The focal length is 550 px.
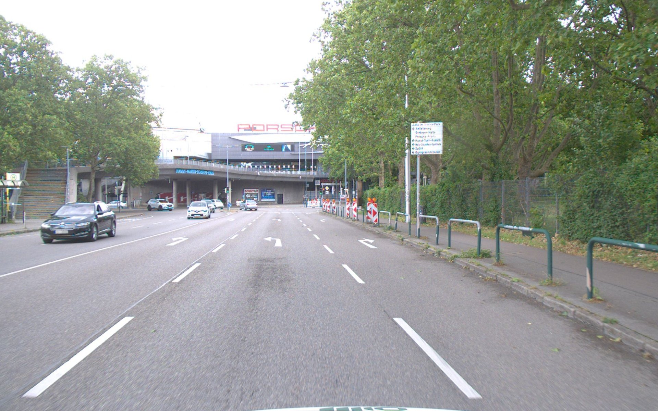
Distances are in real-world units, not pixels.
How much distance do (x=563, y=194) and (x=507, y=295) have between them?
32.8ft

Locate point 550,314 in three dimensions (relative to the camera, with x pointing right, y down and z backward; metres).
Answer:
(3.00, 1.49, -7.68)

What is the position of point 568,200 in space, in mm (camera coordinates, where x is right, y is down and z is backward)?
(7432, -60, -17585)

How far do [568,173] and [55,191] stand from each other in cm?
4962

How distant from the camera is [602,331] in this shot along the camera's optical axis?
6730mm

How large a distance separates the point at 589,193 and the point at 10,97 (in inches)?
1783

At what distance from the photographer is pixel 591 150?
1535cm

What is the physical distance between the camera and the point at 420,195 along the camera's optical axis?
36001 millimetres

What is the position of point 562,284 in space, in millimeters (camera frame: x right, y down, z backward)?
(3890, 1345, -9435)

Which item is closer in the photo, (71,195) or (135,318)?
(135,318)

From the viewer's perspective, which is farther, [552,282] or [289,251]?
[289,251]

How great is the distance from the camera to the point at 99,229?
70.7ft

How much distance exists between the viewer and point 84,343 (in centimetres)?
576

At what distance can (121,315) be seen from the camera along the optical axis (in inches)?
282

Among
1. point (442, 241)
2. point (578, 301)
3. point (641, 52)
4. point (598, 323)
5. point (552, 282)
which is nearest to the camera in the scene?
point (598, 323)

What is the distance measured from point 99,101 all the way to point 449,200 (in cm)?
4182

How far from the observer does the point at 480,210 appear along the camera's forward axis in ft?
86.0

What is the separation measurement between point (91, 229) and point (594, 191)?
57.7 ft

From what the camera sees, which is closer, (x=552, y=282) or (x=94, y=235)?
(x=552, y=282)

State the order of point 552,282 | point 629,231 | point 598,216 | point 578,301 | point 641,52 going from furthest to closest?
point 598,216 → point 629,231 → point 641,52 → point 552,282 → point 578,301

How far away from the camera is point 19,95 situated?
45.4 metres

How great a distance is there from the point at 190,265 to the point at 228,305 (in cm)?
494

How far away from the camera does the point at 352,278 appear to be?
10.8m
